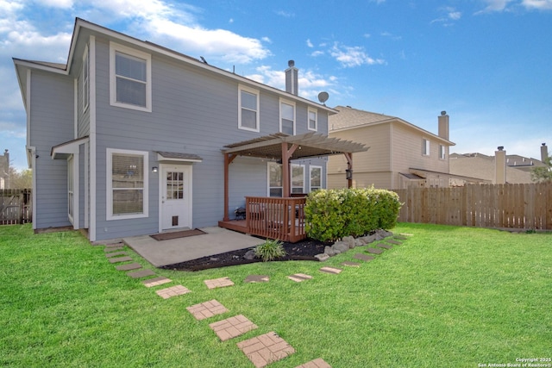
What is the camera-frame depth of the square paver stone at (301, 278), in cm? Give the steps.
Edges: (287, 278), (311, 276)
Real span across the view ≈ 37.4 cm
Span in pixels = √((311 − 287)² + (278 − 276)²) = 24 px
Focal length ≈ 260 px
Distance from the camera = focal length × real span / span in pixels = 260 × 37.4 / 24 = 405.2 cm
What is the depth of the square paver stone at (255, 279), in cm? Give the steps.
Edges: (244, 279), (269, 278)
Real span across the view ≈ 38.6 cm
Span in pixels = √((269 − 244)² + (279 − 278)²) = 25 px
Distance from the camera = focal length × real span / span in pixels = 260 × 38.6 / 25 = 401.4 cm
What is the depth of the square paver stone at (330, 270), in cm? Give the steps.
Edges: (320, 268), (341, 272)
Real span across the view ≈ 35.9 cm
Span in pixels = √((341 − 320)² + (272 − 268)²) = 21 px
Distance from the camera = focal length × real span / span in pixels = 260 × 35.9 / 21 = 444.5 cm
